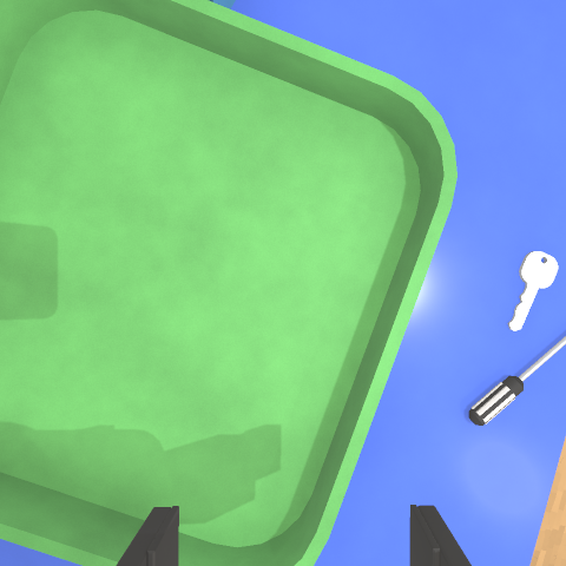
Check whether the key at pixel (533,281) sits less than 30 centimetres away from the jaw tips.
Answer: Yes
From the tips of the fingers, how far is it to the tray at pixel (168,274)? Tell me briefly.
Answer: 18.4 centimetres away.
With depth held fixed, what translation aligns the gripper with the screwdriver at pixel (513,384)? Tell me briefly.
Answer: Adjust 13.6 centimetres right and 1.9 centimetres up.
